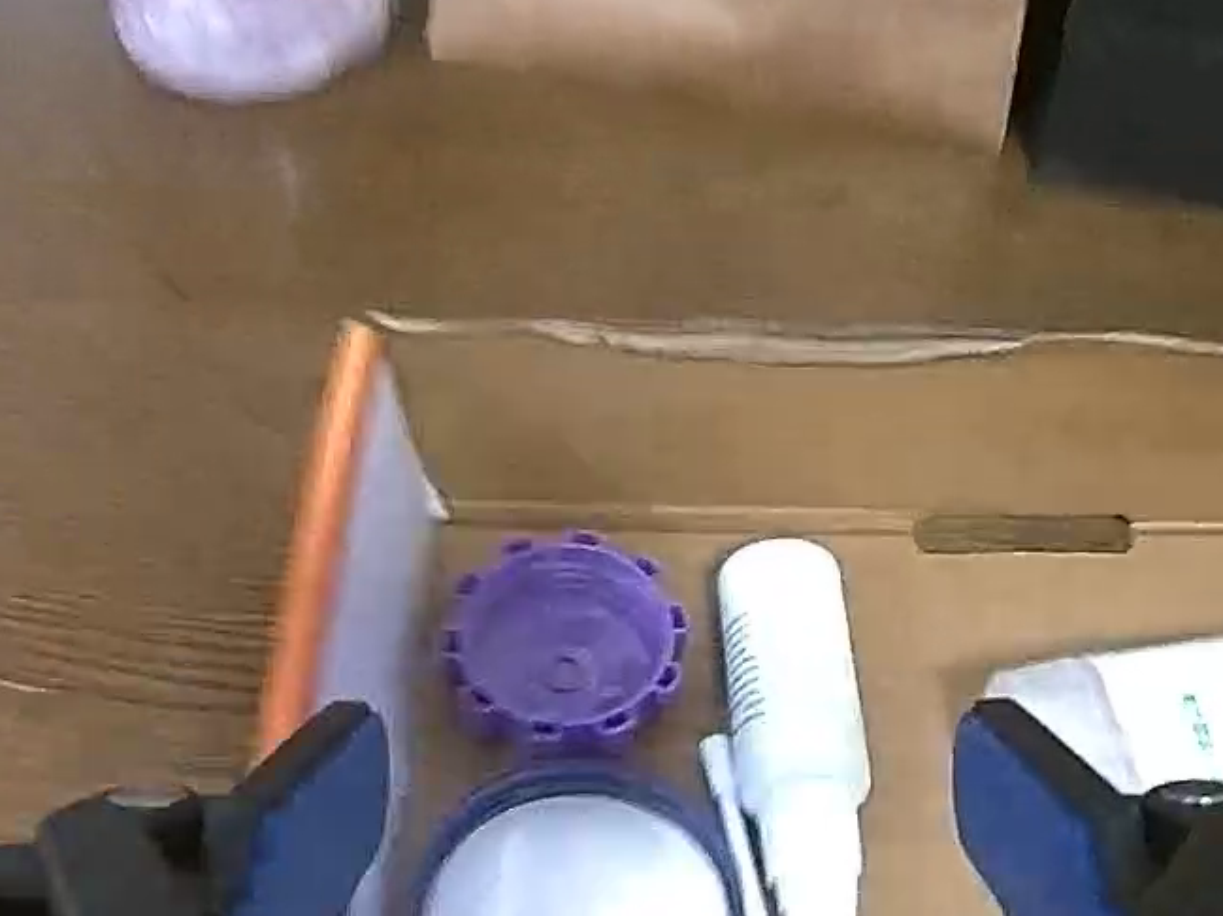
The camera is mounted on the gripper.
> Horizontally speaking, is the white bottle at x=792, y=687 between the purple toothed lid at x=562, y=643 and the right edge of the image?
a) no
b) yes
b
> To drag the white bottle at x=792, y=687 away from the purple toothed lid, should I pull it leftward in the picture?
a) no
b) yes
a
